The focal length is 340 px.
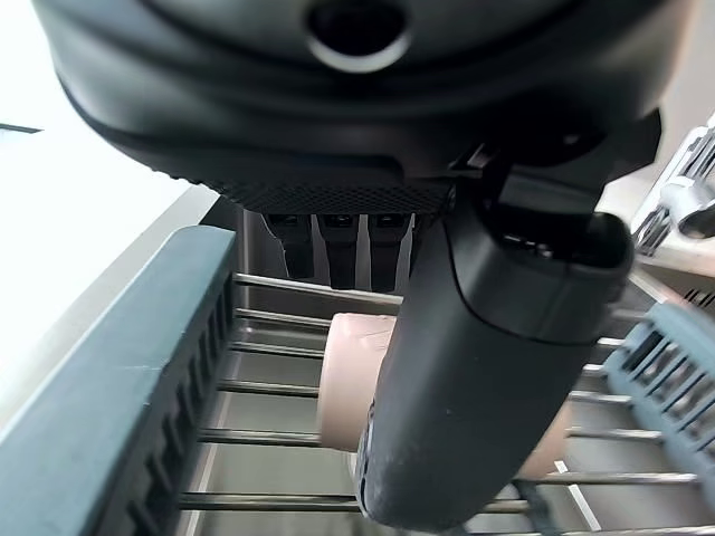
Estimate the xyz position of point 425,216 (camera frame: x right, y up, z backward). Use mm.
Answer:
(14, 19, -95)

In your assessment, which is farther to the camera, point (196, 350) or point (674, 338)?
point (674, 338)

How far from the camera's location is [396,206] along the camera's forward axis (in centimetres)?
8.5

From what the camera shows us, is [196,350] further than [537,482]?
No

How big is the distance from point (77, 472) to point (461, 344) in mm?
86

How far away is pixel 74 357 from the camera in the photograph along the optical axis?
0.299ft

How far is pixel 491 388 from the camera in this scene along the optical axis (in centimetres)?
6.9

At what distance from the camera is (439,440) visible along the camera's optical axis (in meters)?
0.080

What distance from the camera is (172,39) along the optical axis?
0.046 m

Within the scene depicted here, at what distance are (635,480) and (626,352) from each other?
13.4 centimetres

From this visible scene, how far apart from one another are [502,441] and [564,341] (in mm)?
29

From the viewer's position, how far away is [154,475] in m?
0.092

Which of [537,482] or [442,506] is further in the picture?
[537,482]

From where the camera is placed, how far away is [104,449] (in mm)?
77

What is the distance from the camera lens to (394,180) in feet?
0.217

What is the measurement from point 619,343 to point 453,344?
28.5 cm

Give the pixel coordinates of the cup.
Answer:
(351,380)

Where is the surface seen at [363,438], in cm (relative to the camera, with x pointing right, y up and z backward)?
(-0.3, -5.0, -10.8)
